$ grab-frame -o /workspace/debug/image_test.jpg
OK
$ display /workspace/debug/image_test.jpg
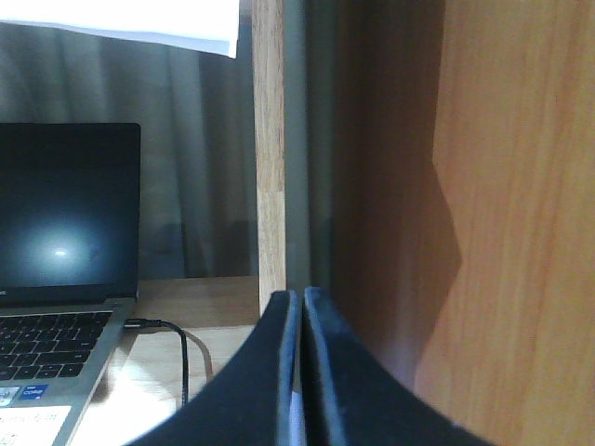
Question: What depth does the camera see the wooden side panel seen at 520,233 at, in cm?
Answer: About 27.0 cm

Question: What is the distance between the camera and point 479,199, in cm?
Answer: About 30.9 cm

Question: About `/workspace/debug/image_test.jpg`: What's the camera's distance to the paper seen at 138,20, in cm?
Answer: About 19.9 cm

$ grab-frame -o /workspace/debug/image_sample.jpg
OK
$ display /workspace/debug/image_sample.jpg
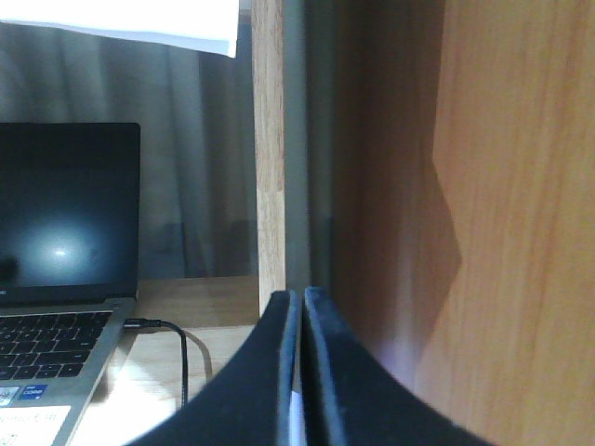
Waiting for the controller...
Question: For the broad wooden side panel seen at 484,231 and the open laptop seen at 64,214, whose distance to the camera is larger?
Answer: The open laptop

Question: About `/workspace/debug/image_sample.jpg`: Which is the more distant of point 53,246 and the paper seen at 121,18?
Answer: Point 53,246

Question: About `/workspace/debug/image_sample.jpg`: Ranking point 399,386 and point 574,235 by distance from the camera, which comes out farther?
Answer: Point 574,235

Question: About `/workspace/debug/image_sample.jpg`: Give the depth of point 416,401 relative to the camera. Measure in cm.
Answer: About 7.0 cm

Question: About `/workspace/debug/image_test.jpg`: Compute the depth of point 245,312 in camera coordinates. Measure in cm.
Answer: About 54.0 cm

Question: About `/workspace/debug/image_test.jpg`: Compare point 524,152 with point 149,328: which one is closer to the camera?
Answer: Point 524,152

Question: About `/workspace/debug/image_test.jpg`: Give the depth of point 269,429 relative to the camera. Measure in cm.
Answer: About 6.1 cm

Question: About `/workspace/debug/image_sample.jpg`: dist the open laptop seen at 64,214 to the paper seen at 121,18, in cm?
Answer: About 41.0 cm

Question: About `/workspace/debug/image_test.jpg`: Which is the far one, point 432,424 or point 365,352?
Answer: Point 365,352

